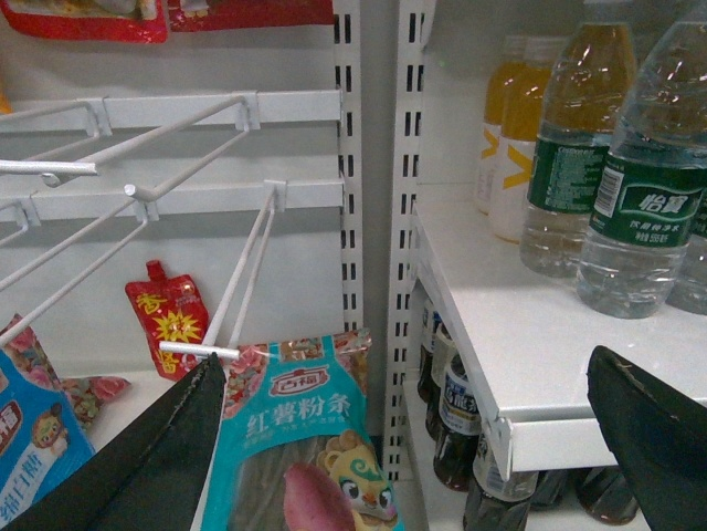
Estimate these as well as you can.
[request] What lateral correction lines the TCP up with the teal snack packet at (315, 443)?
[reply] Left: 6.0 cm
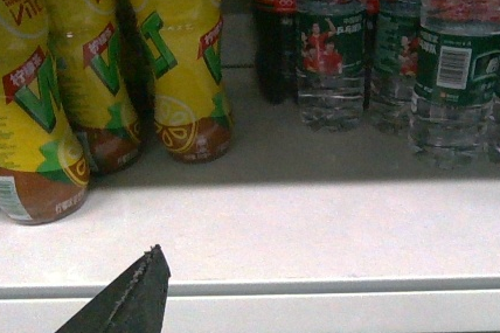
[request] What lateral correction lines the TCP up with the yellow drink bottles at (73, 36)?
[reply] Left: 17.6 cm
